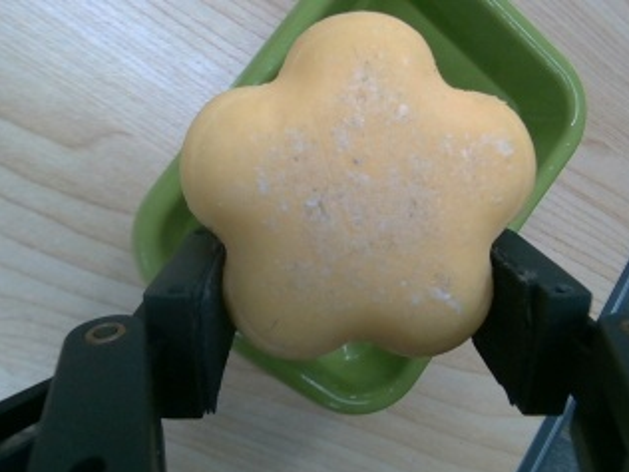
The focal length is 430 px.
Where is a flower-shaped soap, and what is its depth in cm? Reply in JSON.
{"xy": [357, 166], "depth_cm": 7.4}
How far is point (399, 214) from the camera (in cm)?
7.6
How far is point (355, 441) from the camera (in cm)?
16.7
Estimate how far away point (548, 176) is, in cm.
13.5
